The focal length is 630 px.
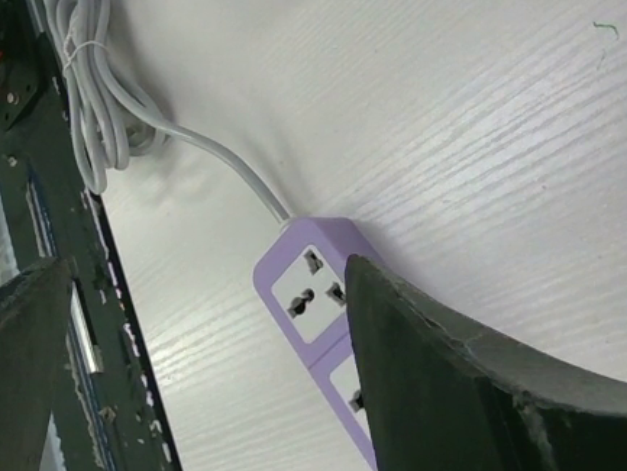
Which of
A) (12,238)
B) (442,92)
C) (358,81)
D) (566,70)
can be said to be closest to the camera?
(566,70)

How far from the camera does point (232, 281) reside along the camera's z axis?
1.176 ft

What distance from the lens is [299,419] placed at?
331mm

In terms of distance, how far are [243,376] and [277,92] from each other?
6.24 inches

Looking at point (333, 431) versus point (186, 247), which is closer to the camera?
point (333, 431)

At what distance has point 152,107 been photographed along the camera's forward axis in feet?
1.25

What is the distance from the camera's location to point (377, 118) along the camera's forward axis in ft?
1.00

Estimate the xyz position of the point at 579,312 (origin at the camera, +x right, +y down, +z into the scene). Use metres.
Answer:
(0.098, 0.028, 0.256)

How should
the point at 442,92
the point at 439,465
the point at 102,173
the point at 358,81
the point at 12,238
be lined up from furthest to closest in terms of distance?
1. the point at 12,238
2. the point at 102,173
3. the point at 358,81
4. the point at 442,92
5. the point at 439,465

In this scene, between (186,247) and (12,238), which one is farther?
(12,238)

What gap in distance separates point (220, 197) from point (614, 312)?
20.5 cm

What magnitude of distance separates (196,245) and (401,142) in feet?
0.47

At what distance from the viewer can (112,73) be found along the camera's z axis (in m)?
0.39

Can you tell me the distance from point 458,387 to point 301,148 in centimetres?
25.6

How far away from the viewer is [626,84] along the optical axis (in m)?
0.25

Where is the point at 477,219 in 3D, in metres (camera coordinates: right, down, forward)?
(0.067, -0.007, 0.278)

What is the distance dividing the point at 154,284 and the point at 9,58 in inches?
10.46

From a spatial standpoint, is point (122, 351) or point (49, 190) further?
point (49, 190)

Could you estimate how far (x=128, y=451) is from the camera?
1.340 ft

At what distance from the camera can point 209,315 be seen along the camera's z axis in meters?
0.37

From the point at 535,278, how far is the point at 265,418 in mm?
159

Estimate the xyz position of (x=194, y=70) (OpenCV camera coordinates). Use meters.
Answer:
(-0.074, -0.103, 0.379)

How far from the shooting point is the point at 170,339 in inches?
15.30
